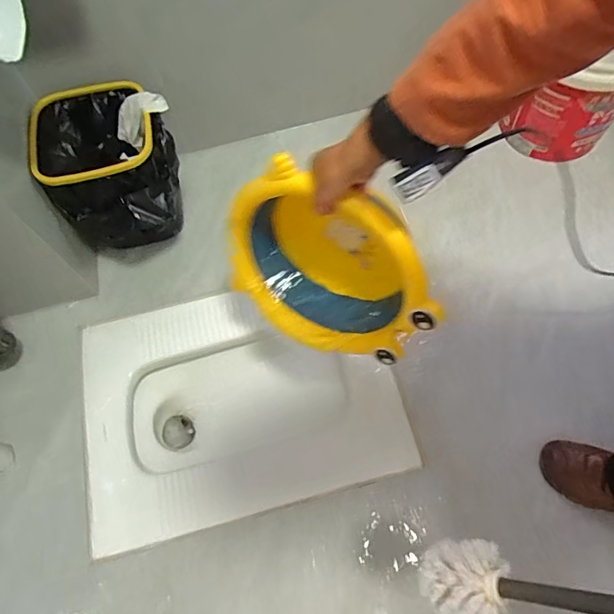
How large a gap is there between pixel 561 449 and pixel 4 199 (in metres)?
1.036

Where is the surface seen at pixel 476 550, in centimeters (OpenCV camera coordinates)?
(15.6, 22.4, 43.0)

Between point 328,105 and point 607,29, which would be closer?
point 607,29

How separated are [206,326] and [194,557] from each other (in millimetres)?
432

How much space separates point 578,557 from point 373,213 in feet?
2.107

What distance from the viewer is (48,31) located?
2.772 ft

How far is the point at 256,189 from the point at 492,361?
1.934 feet

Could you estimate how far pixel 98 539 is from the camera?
0.829 metres

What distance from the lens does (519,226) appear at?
1005mm

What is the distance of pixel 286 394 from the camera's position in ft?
3.356

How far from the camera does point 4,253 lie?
0.838 meters

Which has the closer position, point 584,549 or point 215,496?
point 584,549

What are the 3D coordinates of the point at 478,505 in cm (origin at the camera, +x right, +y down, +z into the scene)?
(29.4, 34.0, 80.1)

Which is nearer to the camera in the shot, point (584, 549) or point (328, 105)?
point (584, 549)

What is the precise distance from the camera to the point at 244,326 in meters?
1.002

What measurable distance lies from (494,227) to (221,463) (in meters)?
0.749

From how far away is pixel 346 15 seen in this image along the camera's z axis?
1097mm

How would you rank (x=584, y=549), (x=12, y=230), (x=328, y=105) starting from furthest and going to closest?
(x=328, y=105), (x=12, y=230), (x=584, y=549)

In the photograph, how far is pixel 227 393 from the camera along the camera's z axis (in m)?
1.048

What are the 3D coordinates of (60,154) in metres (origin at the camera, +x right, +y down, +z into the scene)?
(-0.477, -0.295, 0.905)

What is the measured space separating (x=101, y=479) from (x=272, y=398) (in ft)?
1.191

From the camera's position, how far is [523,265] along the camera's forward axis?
0.965 meters

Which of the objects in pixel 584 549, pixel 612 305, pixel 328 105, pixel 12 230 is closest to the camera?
pixel 584 549
